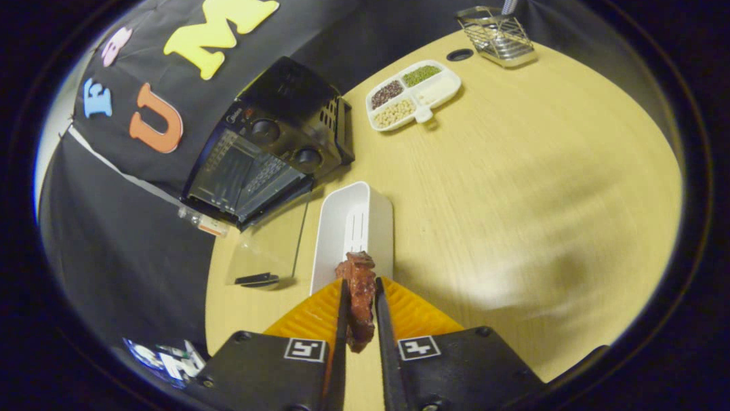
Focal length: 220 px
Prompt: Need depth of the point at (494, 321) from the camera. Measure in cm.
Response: 11.6 centimeters

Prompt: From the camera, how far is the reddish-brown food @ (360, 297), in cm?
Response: 11.4 centimeters

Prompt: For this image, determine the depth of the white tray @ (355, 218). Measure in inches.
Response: 10.2 inches

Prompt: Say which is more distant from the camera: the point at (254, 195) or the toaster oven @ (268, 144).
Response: the point at (254, 195)

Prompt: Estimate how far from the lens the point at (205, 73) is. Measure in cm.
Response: 40.1 centimeters

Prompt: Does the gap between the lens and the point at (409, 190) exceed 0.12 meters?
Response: yes

